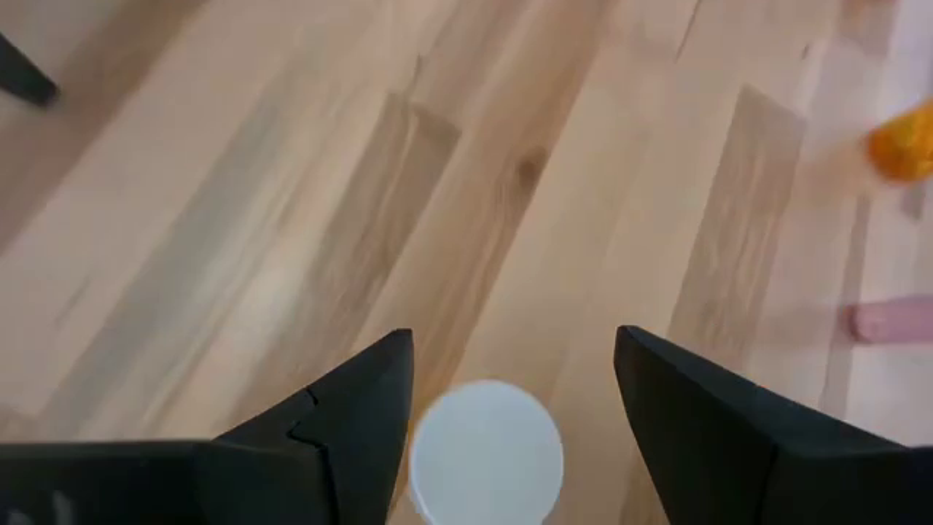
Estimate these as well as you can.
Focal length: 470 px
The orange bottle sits 31 centimeters from the gripper's fingertips.
